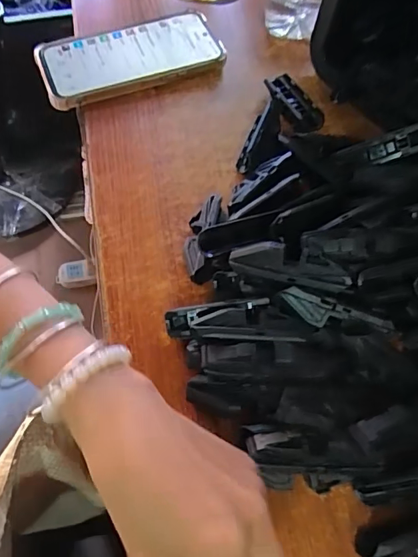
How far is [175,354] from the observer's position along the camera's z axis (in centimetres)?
31.8

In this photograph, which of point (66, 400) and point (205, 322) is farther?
point (205, 322)

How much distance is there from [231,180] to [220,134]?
1.97 inches

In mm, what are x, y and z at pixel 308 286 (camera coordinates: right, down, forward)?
(59, 6, 299)

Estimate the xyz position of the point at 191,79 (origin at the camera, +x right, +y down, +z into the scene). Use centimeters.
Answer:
(-1.9, -18.2, 44.5)

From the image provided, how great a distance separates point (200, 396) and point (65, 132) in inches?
36.27

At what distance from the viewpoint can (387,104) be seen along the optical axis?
0.412 metres

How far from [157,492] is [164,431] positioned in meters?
0.028

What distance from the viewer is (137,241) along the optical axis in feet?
1.174

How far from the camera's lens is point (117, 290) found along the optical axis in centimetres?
33.4

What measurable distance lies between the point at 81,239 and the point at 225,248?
0.801m

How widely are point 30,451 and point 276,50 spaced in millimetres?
438

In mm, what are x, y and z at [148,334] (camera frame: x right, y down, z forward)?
(-44, 40, 323)

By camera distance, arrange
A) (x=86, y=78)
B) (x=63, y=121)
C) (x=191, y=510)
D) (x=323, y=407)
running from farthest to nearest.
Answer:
(x=63, y=121)
(x=86, y=78)
(x=323, y=407)
(x=191, y=510)

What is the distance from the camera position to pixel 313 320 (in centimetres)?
30.3

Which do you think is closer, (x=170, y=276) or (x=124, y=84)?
(x=170, y=276)

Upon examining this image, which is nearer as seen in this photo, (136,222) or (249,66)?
(136,222)

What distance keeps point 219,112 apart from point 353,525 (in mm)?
338

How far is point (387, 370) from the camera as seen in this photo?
29.4cm

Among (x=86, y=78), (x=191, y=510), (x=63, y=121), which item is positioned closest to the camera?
(x=191, y=510)

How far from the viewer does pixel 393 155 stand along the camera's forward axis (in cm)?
38.8

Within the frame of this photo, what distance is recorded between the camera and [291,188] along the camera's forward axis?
37.3 centimetres

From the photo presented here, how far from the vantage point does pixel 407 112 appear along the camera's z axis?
405 mm
